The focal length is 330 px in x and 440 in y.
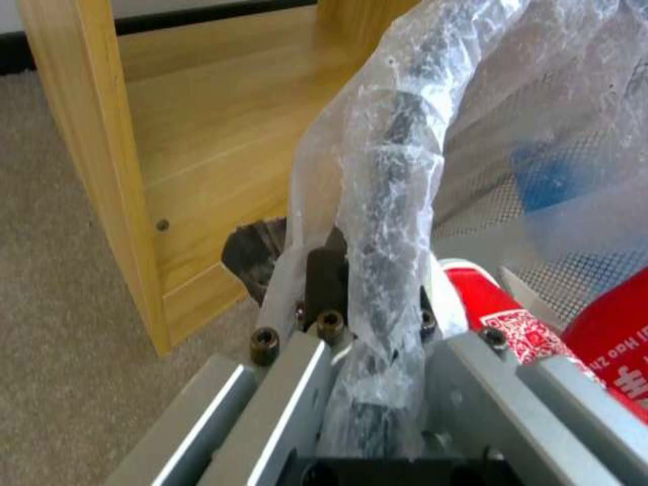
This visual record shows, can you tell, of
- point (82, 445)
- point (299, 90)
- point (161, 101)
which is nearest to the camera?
point (82, 445)

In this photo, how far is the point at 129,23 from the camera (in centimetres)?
64.1

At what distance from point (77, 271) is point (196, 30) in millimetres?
393

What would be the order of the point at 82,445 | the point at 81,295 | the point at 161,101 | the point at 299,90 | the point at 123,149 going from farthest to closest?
1. the point at 299,90
2. the point at 161,101
3. the point at 81,295
4. the point at 82,445
5. the point at 123,149

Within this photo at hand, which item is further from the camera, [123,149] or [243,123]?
[243,123]

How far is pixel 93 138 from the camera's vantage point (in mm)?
277

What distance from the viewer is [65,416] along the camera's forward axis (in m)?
0.352

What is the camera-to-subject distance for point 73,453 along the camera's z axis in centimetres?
33.7

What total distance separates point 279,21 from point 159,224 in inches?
19.60

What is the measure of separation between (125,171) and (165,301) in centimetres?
14.2

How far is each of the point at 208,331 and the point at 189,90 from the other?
0.298 m

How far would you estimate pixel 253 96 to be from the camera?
563 mm

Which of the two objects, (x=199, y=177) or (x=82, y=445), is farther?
(x=199, y=177)

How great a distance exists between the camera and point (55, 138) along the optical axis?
1.783ft

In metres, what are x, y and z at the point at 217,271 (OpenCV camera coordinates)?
(-0.123, 0.023, 0.387)

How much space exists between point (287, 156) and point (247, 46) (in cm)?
24.9

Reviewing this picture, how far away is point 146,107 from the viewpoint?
49.0 cm

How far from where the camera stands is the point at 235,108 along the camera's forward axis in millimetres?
537

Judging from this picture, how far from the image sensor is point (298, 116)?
0.566 m

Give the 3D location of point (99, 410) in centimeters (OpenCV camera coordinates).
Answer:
(-24.8, 13.8, 36.2)

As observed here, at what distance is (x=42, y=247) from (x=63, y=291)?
0.069m

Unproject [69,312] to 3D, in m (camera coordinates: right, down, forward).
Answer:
(-0.318, 0.063, 0.408)

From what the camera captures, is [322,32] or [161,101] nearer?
[161,101]
